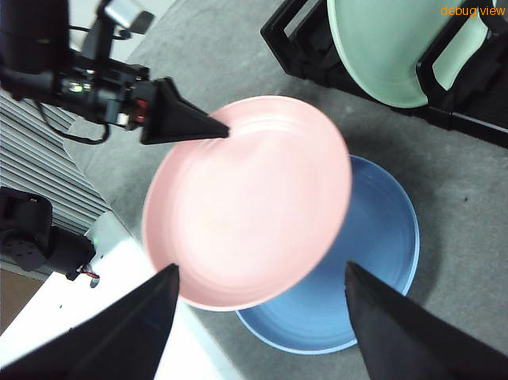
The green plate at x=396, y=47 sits 339 mm from the camera.
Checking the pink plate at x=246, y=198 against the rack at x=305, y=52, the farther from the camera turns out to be the rack.
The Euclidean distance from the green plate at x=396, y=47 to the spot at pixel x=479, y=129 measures 107 mm.
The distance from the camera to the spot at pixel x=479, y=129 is 327 mm.
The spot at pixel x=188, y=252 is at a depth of 331 mm.
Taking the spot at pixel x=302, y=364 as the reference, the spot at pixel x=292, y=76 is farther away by 184 mm.
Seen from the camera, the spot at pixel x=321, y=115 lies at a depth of 303 mm.
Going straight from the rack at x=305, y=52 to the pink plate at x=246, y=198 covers 221 mm.
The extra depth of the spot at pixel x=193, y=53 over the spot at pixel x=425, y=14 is 337 mm.
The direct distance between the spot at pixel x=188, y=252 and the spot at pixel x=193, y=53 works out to 476 mm.
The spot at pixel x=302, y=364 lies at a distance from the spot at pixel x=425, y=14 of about 349 mm.
